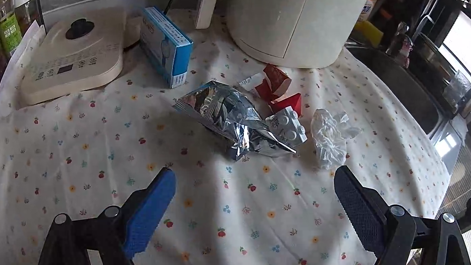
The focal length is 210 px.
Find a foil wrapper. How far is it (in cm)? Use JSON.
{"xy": [219, 106], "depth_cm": 17.9}
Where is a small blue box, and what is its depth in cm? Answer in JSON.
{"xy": [166, 47], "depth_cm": 21.2}
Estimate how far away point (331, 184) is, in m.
0.207
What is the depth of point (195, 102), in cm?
18.3
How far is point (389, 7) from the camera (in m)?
0.577
